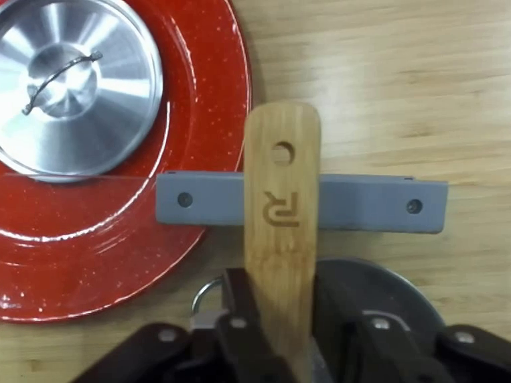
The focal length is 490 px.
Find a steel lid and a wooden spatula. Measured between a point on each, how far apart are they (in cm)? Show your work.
Steel lid: pixel (63, 67), depth ≈ 29.4 cm
Wooden spatula: pixel (283, 122), depth ≈ 15.3 cm
Difference across the image ≈ 12.6 cm
Depth difference = 29.4 − 15.3 = 14.1 cm
Straight-line distance = √(difference across the image² + depth difference²) = √(12.6² + 14.1²) = 18.9 cm
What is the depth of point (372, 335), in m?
0.121
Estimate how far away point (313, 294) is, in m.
0.156
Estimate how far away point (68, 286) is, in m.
0.285
